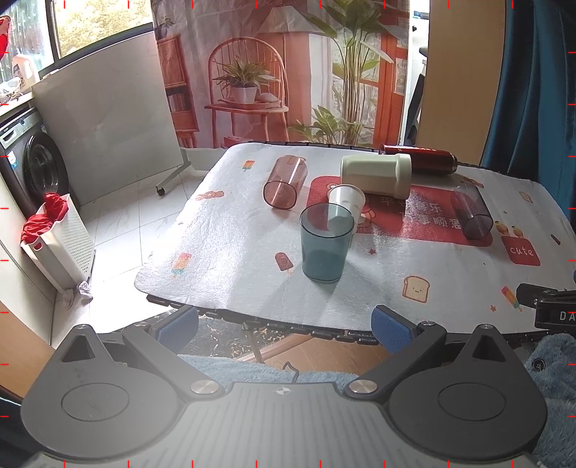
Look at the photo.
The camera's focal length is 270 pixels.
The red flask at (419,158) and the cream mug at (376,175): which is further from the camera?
red flask
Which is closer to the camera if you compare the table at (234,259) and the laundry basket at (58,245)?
table
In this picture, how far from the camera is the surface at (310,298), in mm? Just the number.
359
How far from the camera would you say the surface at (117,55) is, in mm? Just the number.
1080
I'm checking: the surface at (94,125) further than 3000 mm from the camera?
no
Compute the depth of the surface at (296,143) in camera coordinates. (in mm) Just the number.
711
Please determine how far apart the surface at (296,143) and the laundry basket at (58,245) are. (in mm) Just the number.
1040
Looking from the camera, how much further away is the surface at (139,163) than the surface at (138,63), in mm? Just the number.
442
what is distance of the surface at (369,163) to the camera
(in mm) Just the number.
473
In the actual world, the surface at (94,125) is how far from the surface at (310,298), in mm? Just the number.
1771
